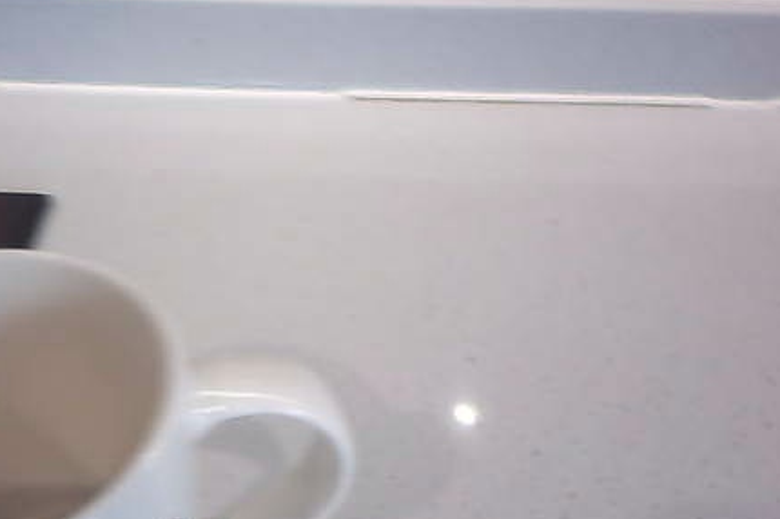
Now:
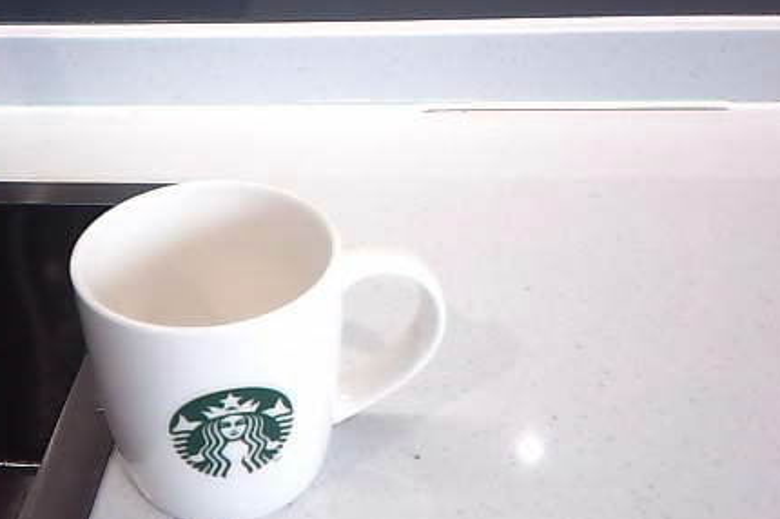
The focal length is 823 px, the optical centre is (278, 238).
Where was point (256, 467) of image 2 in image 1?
out of view
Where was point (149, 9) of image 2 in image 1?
out of view
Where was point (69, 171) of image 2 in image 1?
out of view
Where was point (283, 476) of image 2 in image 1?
out of view
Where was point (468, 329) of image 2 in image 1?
[393, 423]
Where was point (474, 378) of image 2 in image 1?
[397, 504]
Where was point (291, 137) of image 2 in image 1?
[185, 129]
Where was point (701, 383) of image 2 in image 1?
[692, 513]
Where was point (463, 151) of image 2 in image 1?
[395, 155]
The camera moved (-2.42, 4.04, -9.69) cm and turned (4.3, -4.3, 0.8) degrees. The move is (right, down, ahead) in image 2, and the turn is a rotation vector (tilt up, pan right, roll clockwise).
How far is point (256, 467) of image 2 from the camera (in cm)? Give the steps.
Match in image 1: out of view, so can't triangulate
Depth by eye ≈ 26.3 cm
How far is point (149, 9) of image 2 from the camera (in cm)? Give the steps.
Match in image 1: out of view, so can't triangulate
Depth by eye ≈ 54.5 cm
